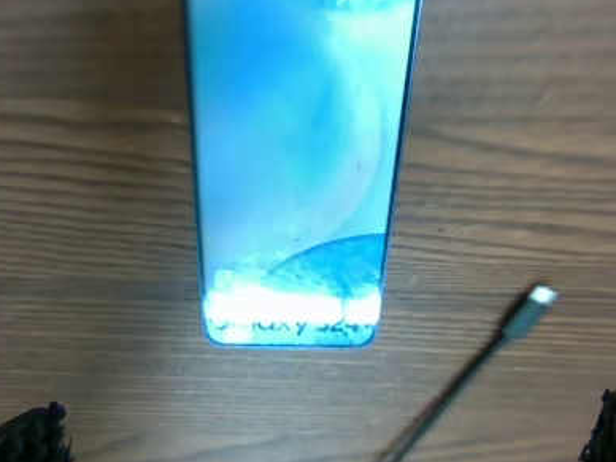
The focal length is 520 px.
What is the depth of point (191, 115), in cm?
17.9
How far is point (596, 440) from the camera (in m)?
0.09
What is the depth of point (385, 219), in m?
0.20
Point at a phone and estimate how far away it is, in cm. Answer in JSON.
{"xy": [302, 34], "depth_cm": 16.5}
